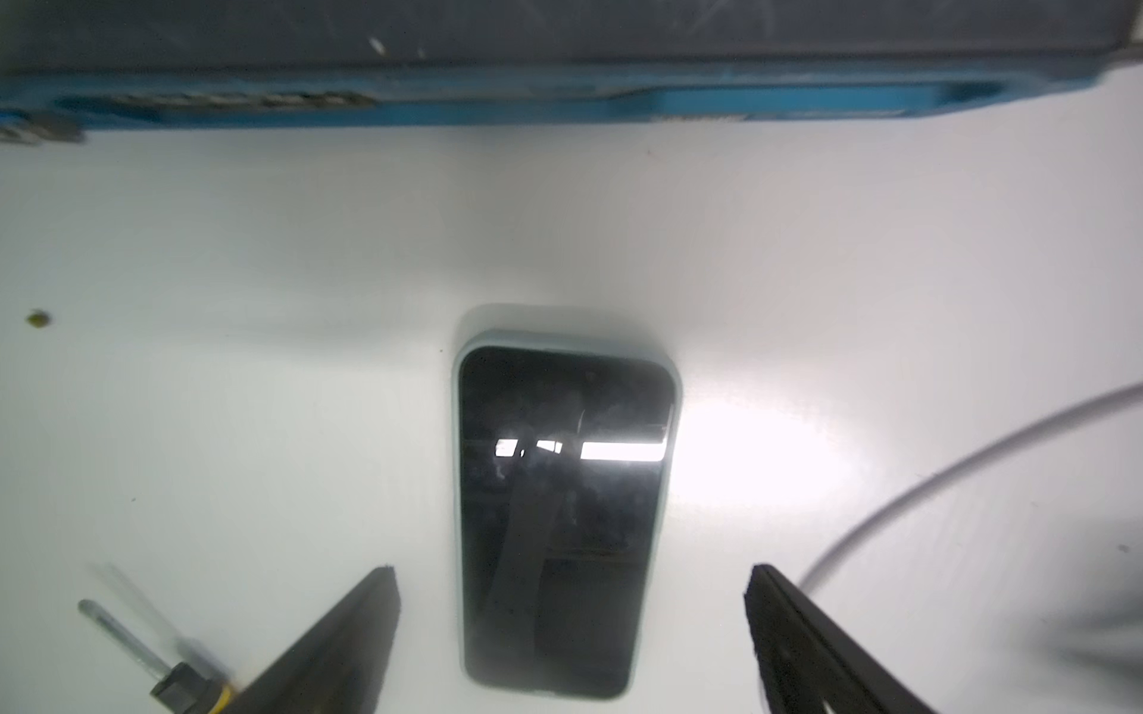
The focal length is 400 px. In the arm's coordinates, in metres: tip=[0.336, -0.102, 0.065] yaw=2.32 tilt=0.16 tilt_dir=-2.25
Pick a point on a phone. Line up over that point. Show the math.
Phone: at (565, 407)
Going straight down, the gripper lands at: (573, 468)
Error right in the image ≈ -0.002 m
Error up in the image ≈ 0.021 m
Image right, in the arm's axes = (cos(yaw), sin(yaw)) = (cos(2.32), sin(2.32)) = (-0.681, 0.732)
Image up, in the arm's axes = (-sin(yaw), cos(yaw)) = (-0.732, -0.681)
Move = error right × image right + error up × image up = -0.002 × (-0.681, 0.732) + 0.021 × (-0.732, -0.681) = (-0.014, -0.016) m
New position = tip + move = (0.336, -0.102) + (-0.014, -0.016) = (0.322, -0.118) m
Length of the move = √((-0.014)² + (-0.016)²) = 0.021 m
Already lined up (within 0.02 m)? 0.021 ≥ 0.02, so no
